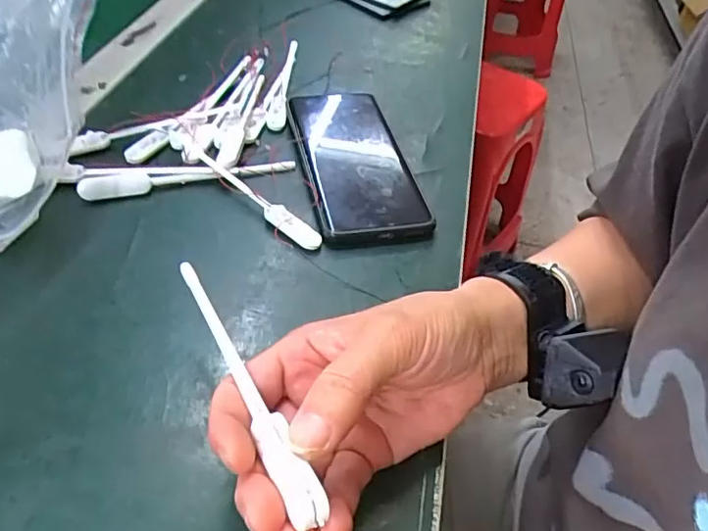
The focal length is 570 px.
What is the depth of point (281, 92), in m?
0.492
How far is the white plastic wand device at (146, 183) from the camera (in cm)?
39.4
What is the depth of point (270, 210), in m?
0.376
